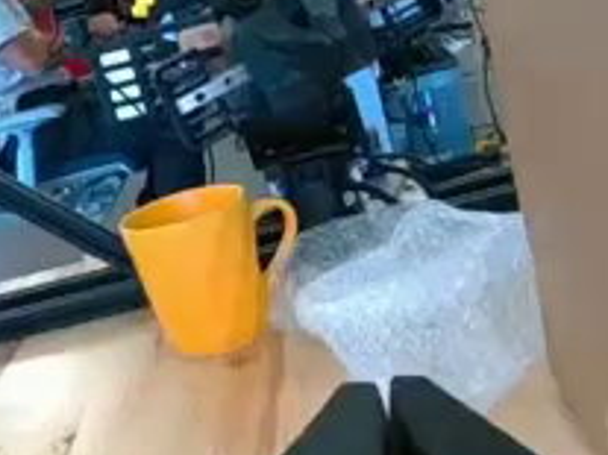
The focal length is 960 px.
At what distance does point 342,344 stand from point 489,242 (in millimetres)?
117

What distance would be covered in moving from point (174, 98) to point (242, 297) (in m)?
0.140

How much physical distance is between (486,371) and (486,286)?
75mm

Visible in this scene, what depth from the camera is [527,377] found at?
495 mm

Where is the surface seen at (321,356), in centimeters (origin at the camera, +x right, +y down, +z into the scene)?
(1.1, 8.2, 59.6)

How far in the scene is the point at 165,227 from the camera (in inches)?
23.68

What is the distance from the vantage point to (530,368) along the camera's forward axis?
19.72 inches

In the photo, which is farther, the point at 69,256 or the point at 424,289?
the point at 69,256

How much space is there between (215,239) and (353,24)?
0.516 ft

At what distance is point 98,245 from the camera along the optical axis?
772mm

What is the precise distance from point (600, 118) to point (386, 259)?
1.176 ft

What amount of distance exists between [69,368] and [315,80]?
28.4 centimetres

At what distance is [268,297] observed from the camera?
682 mm

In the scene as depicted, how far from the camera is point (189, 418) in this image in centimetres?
56.0

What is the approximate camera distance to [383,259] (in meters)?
0.636

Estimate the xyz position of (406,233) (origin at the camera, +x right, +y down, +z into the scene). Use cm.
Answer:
(6.9, 0.5, 64.7)

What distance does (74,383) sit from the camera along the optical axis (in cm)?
65.6

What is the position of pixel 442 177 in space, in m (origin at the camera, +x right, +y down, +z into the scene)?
(0.112, -0.040, 0.779)

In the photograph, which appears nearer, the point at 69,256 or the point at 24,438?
the point at 24,438

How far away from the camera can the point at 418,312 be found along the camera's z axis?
567 millimetres
